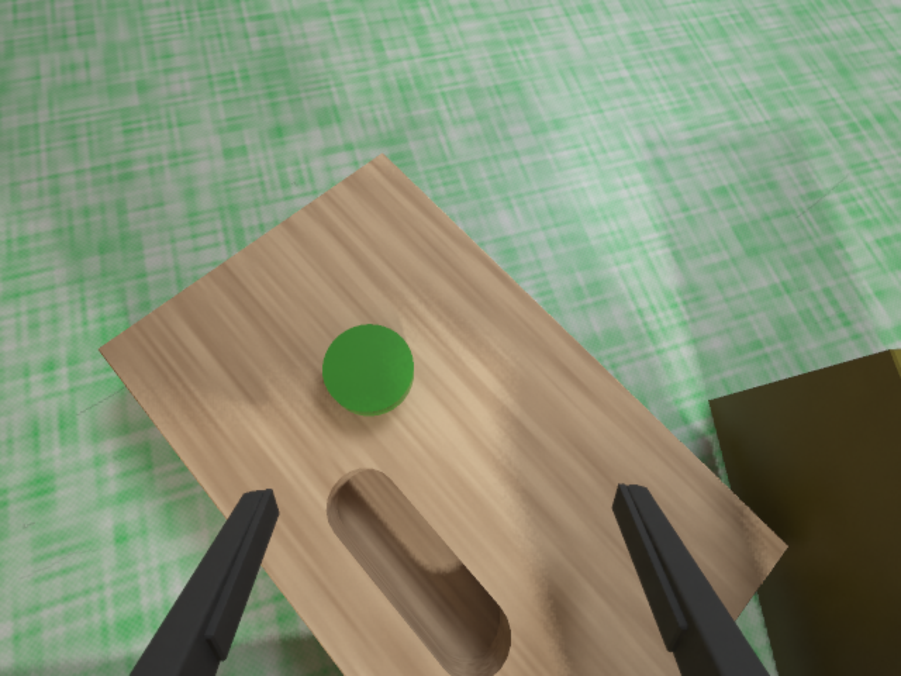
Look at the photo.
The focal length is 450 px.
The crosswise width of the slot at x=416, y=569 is 22mm.
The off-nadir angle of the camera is 18°.
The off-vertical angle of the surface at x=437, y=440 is 90°.
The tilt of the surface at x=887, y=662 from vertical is 0°.
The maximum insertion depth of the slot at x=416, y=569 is 19mm.
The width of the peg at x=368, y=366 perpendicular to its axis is 28mm.
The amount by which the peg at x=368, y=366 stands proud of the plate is 9mm.
